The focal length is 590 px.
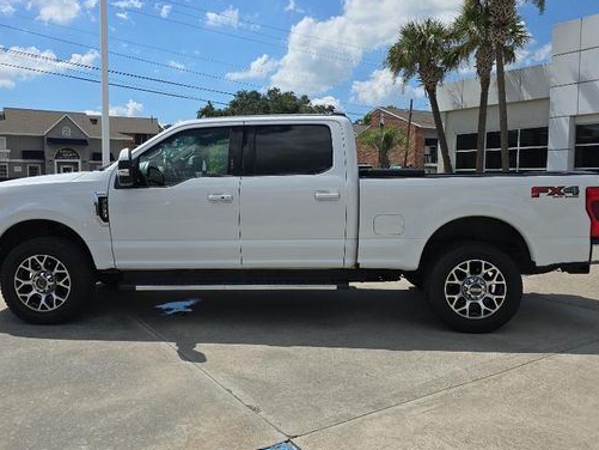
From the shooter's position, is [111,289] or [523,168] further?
[523,168]

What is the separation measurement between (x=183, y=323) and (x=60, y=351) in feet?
4.07

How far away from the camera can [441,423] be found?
12.1ft

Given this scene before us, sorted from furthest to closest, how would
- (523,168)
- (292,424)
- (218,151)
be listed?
1. (523,168)
2. (218,151)
3. (292,424)

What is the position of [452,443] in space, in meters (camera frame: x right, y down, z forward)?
(0.88, 1.26, 3.45)

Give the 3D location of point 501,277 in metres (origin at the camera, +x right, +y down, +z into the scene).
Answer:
(1.88, 0.48, 5.53)

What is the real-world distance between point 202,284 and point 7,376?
1.86 m

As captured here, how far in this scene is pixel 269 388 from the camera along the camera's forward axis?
13.9ft

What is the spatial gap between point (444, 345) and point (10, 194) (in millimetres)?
4347

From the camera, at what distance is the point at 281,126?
5.81m

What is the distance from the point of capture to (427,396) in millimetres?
4112

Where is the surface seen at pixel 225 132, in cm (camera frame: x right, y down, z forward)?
(-73, -91, 579)

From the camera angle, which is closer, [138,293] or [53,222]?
[53,222]

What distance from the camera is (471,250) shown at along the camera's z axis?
5530 millimetres

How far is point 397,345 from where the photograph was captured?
529 cm

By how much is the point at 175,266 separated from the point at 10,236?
1.74 metres

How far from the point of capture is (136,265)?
575cm

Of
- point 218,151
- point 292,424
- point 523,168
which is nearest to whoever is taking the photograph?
point 292,424

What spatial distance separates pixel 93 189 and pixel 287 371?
2641 millimetres

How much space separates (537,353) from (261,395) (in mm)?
2497

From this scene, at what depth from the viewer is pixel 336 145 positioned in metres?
5.72

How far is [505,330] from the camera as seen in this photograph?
5775mm

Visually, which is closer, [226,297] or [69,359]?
[69,359]
